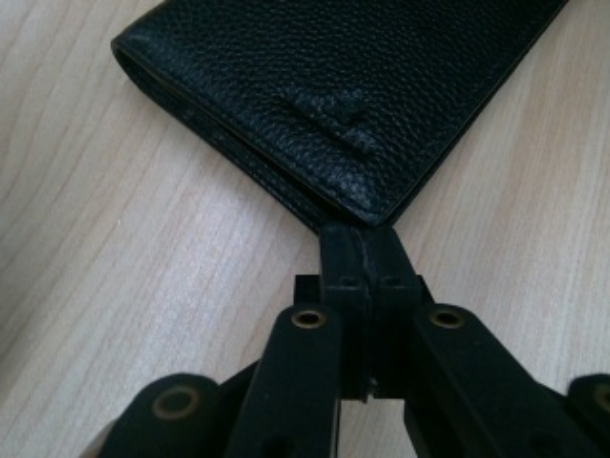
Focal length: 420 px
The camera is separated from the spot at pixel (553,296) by 13 cm.
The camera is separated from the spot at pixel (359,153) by 11 cm.
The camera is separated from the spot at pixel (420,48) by 13 cm.
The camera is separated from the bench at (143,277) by 11 cm.
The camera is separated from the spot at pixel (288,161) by 11 cm.
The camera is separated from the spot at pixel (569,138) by 14 cm.
